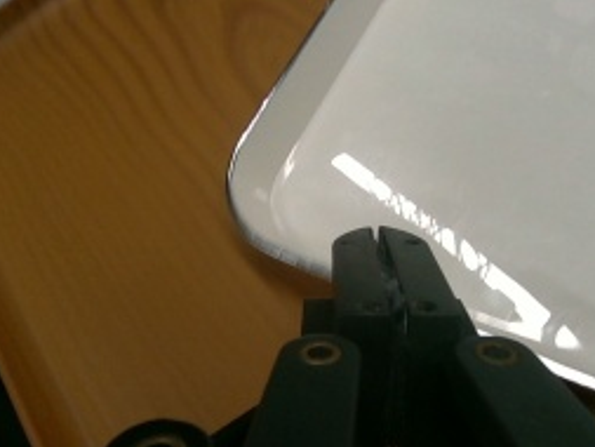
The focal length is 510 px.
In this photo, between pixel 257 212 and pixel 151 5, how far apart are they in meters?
0.131

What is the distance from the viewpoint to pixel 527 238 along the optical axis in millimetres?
143

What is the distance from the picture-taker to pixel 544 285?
0.136 meters

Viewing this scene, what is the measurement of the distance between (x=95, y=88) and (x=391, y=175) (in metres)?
0.141

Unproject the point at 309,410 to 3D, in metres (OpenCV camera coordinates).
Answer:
(0.001, 0.021, 0.058)

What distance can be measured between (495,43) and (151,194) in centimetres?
13.5

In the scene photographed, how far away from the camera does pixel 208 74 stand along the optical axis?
213 mm

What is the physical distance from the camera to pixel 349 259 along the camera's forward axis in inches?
3.67

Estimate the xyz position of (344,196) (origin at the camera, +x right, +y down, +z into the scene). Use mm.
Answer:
(16, -9, 169)

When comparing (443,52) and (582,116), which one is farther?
(443,52)

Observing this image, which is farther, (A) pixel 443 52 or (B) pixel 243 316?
(A) pixel 443 52

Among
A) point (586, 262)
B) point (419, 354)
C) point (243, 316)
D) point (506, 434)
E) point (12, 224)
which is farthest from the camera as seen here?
point (12, 224)

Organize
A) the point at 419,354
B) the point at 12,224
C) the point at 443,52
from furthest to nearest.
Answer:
the point at 12,224 > the point at 443,52 > the point at 419,354

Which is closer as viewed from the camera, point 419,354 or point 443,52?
point 419,354

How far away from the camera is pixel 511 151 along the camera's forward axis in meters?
0.157

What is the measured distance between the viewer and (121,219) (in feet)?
0.634

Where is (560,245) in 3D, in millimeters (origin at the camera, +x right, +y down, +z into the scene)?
(75, 6, 139)

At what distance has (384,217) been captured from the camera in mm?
162

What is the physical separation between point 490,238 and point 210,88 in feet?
0.411

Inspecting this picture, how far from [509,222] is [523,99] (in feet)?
0.147

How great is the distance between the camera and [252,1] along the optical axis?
0.740 ft

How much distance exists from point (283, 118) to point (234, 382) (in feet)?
0.304

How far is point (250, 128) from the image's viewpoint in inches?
7.26
